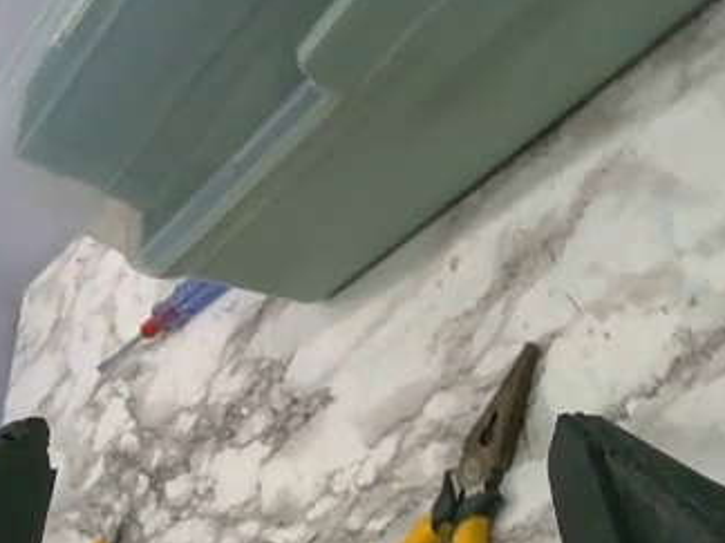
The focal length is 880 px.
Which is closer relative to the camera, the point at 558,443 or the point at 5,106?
the point at 558,443

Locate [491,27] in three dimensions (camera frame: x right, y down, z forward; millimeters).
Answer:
(50, -95, 349)

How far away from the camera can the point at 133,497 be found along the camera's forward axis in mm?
633

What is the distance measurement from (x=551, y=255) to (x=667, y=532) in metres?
0.307

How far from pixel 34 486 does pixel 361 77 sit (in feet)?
0.826

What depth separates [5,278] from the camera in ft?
3.286

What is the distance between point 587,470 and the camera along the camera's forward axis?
0.129 meters

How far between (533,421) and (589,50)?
0.161 metres

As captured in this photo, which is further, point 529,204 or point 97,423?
point 97,423

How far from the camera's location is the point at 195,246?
1.430ft

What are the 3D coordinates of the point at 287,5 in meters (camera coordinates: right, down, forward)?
(-0.030, -0.104, 0.350)

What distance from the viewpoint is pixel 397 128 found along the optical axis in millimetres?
399

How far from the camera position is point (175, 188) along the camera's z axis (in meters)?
0.422

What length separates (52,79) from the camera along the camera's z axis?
1.215 ft

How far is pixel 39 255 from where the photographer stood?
0.965 meters

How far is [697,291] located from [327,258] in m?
0.203

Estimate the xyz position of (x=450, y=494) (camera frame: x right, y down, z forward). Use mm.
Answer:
(38, 97, 378)

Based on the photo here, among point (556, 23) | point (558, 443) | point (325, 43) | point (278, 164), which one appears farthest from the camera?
point (278, 164)

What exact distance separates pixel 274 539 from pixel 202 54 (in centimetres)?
27.0

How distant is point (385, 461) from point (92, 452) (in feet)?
1.194

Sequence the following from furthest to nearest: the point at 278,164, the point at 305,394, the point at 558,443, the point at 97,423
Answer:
the point at 97,423 → the point at 305,394 → the point at 278,164 → the point at 558,443

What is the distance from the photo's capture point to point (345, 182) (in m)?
0.424

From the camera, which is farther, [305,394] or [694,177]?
[305,394]
